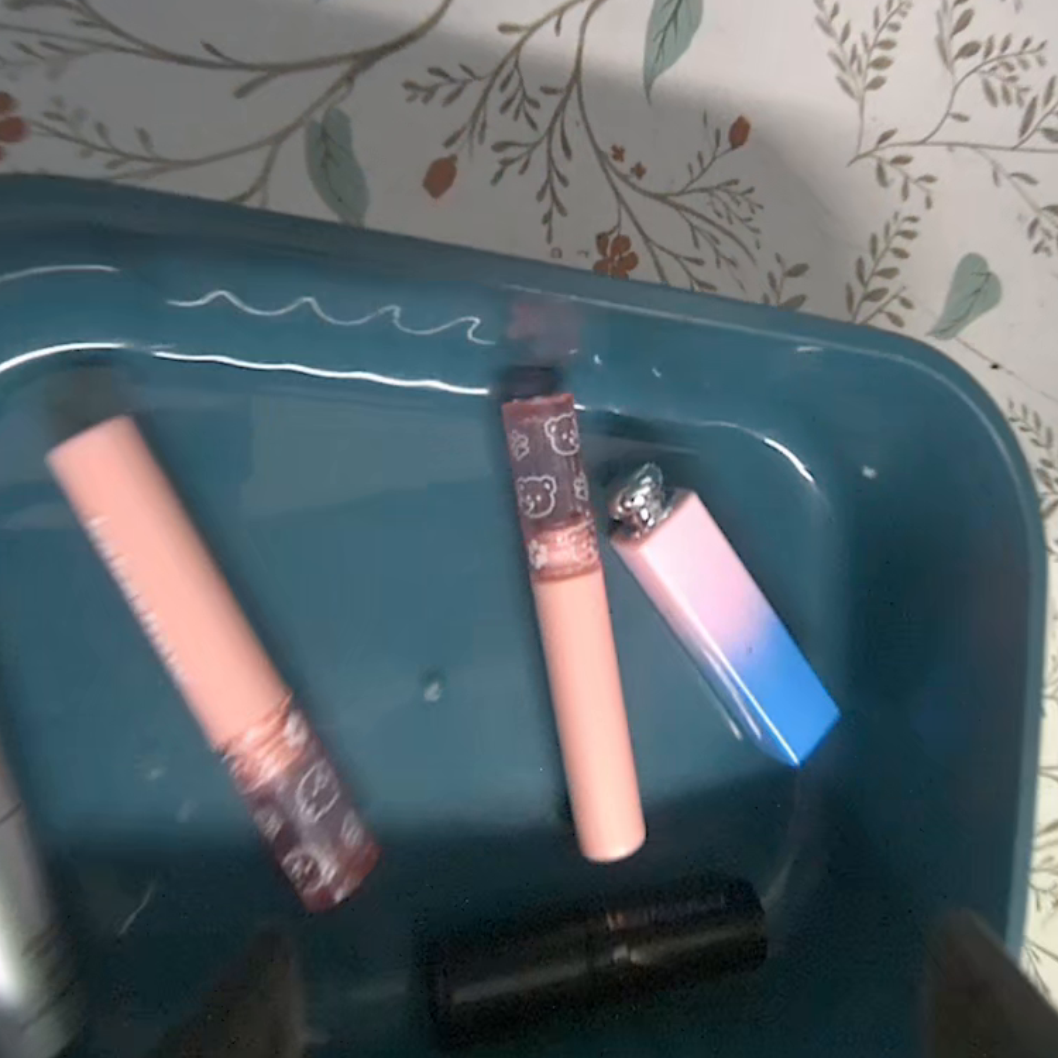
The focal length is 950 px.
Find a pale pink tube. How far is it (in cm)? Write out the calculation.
Pixel: (114, 483)
Endpoints: (83, 429), (351, 894)
Apparent size = sqrt((351 - 83)^2 + (894 - 429)^2) = 537 px
Real size: about 10.2 cm
Depth = focal length * real size / apparent size = 950 * 10.2 / 537 = 18.0 cm
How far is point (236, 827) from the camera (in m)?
0.204
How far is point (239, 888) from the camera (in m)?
0.203
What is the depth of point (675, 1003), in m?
0.229
